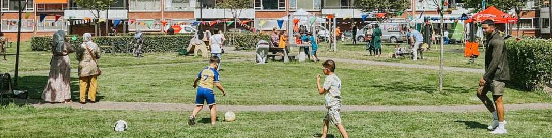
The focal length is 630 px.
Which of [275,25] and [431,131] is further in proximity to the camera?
[275,25]

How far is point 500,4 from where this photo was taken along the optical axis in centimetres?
4820

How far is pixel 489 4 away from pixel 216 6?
24600 mm

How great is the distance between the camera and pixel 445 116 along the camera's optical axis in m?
10.7

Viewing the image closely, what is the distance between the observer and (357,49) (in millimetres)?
36110

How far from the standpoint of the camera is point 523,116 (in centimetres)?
1064

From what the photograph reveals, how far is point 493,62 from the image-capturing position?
351 inches

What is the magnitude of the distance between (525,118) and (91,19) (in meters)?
50.3

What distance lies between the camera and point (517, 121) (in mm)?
10089

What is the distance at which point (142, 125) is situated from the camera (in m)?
9.35

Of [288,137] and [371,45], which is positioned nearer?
[288,137]

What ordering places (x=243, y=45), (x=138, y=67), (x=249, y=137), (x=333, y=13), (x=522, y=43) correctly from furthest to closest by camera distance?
1. (x=333, y=13)
2. (x=243, y=45)
3. (x=138, y=67)
4. (x=522, y=43)
5. (x=249, y=137)

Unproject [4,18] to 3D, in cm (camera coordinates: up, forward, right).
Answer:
(479, 5917, -2591)

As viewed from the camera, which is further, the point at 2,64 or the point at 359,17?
the point at 359,17

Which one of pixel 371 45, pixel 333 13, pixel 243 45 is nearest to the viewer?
pixel 371 45

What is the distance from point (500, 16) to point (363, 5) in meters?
25.0

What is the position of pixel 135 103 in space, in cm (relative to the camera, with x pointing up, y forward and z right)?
(-70, 1275, -286)

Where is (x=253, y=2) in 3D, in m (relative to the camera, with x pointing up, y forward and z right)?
(6.39, 60.21, -2.21)

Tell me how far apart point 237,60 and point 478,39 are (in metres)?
17.3

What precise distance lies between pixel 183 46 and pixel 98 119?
932 inches

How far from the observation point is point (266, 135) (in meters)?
8.42

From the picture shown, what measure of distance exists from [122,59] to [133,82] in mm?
10242

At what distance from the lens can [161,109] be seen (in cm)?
1165
